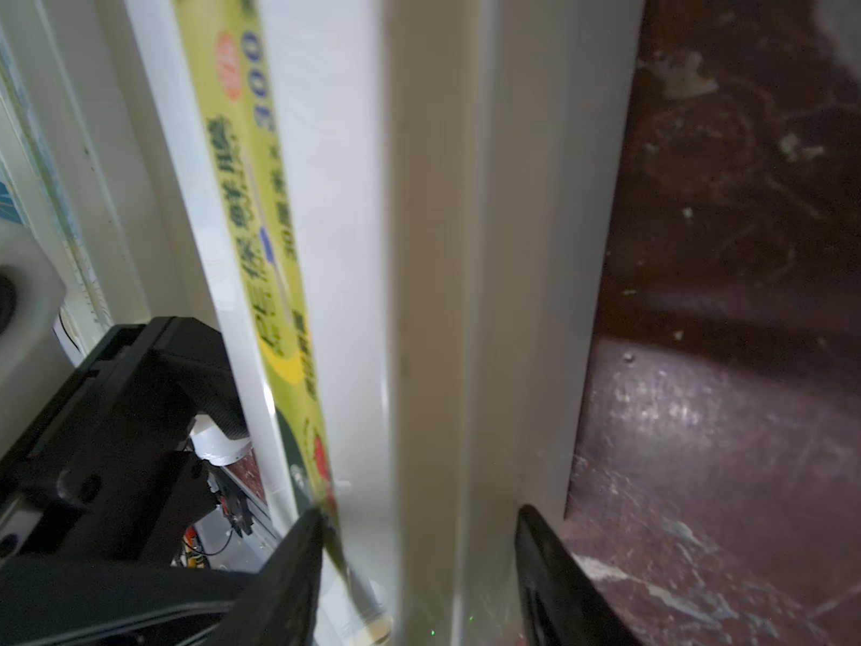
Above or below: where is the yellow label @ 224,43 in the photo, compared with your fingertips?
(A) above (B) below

A

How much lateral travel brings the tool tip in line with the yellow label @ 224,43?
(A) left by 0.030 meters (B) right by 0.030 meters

A

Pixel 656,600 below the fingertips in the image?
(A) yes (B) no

A

